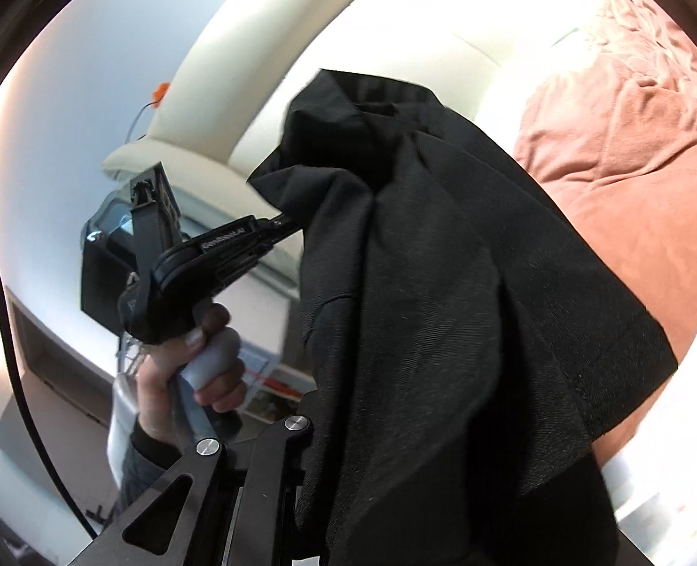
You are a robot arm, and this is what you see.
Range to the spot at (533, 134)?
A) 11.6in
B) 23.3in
A)

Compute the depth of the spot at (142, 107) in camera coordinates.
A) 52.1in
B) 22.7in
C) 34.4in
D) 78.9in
B)

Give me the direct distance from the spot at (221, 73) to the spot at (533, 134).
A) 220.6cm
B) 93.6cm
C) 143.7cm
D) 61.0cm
D)

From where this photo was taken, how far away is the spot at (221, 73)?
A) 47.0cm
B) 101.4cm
A)

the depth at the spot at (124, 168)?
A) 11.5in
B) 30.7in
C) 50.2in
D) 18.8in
D)

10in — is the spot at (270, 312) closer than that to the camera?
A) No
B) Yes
A)

